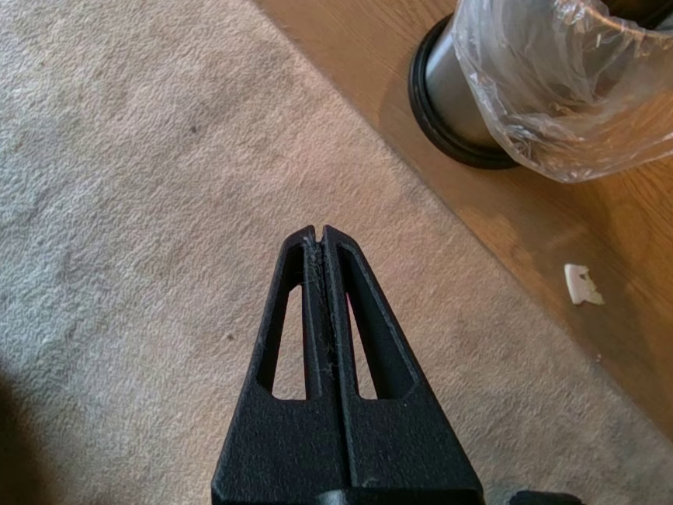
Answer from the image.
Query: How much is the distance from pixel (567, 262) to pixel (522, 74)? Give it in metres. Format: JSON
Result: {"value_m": 0.325}
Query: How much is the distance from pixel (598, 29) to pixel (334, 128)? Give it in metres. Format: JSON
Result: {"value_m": 0.348}
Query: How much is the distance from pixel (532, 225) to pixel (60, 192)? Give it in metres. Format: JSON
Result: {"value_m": 0.637}
